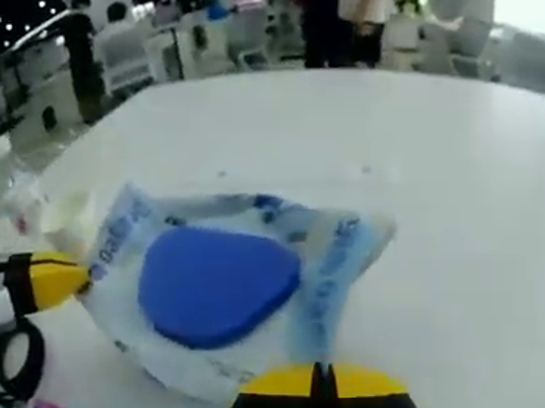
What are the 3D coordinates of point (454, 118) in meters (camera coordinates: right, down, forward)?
(0.347, -0.175, 0.519)

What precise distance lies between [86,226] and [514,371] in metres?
0.407

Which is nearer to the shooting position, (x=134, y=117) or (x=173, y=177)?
(x=173, y=177)

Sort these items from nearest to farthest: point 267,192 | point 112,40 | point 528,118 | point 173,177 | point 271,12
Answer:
point 267,192, point 173,177, point 528,118, point 112,40, point 271,12

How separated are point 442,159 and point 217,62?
247.8 centimetres

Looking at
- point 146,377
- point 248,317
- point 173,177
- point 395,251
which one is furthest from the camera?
point 173,177

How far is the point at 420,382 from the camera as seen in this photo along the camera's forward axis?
177mm

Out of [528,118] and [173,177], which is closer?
[173,177]

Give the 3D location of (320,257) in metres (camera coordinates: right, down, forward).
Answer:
(0.023, 0.025, 0.147)

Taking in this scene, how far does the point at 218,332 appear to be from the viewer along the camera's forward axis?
0.140 metres

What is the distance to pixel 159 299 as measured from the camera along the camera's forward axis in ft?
0.554

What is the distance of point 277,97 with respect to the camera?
26.76 inches

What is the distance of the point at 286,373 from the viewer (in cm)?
9.4

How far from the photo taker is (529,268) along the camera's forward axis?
0.229 metres

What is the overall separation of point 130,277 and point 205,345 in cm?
9.0

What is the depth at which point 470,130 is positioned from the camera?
476mm

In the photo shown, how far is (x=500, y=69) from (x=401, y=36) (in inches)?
46.69

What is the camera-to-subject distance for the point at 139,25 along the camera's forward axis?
2.302 metres

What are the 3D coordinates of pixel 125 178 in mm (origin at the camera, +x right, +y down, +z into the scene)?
(-243, -44, 475)

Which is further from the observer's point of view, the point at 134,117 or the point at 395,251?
the point at 134,117

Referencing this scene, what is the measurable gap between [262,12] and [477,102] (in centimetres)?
260.7

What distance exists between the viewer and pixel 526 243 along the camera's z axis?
25.4cm

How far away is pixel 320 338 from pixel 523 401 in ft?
0.599
